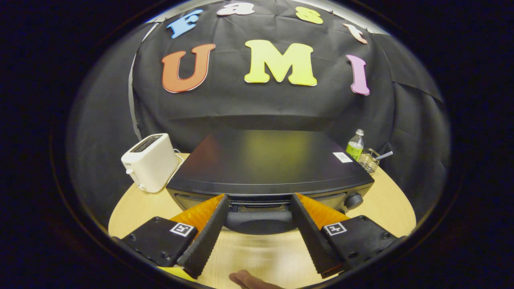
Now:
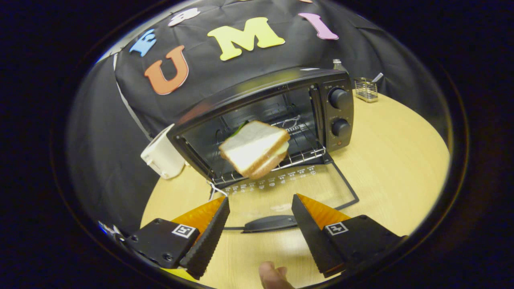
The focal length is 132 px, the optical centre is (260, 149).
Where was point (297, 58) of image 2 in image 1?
[318, 109]
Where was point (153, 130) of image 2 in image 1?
[143, 122]
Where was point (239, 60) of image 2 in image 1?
[262, 87]
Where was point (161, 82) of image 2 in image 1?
[173, 76]
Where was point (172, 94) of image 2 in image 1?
[177, 95]
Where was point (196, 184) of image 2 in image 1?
hidden
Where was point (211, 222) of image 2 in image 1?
on the gripper
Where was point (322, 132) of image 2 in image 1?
hidden
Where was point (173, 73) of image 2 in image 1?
[189, 72]
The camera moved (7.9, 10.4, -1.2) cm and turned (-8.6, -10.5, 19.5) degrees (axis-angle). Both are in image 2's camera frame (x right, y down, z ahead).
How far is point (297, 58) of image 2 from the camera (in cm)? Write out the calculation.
Match in image 1: (318, 109)
Lens distortion: too large to triangulate
Depth ≈ 45.8 cm
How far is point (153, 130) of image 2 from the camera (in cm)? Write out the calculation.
Match in image 1: (143, 122)
Lens distortion: too large to triangulate
Depth ≈ 64.2 cm
